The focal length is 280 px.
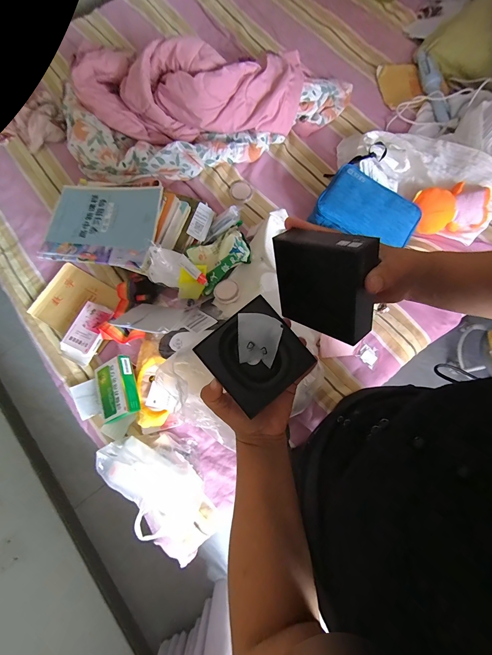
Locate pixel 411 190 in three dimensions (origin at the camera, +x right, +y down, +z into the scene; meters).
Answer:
(0.527, -0.437, 0.879)

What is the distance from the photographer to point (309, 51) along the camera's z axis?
1.072 meters

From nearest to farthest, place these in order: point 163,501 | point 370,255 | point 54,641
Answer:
point 370,255 → point 163,501 → point 54,641

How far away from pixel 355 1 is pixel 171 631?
264.6cm

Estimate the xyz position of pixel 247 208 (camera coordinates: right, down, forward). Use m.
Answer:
(0.004, -0.379, 0.877)

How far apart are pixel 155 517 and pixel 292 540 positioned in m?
0.533

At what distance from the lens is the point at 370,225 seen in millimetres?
735

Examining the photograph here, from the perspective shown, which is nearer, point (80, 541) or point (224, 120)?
point (224, 120)

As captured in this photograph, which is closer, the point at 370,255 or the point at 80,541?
the point at 370,255

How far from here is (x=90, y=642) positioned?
93.2 centimetres

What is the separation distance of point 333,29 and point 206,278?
1.208 metres

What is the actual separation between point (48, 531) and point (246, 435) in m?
1.239

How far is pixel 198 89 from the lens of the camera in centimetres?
79.2

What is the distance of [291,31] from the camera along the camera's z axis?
42.24 inches

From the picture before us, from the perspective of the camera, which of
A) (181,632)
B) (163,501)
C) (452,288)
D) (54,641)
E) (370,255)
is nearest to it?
(370,255)

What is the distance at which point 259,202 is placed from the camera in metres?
0.878

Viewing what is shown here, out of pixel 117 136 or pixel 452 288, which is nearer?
pixel 452 288

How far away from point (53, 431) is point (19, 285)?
767 millimetres

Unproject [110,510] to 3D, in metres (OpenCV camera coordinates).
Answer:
(-0.600, 0.809, 1.218)

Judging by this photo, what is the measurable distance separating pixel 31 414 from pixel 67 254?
39.94 inches

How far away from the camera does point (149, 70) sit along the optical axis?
812mm

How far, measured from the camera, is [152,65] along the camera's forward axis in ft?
2.686

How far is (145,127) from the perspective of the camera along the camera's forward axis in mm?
924
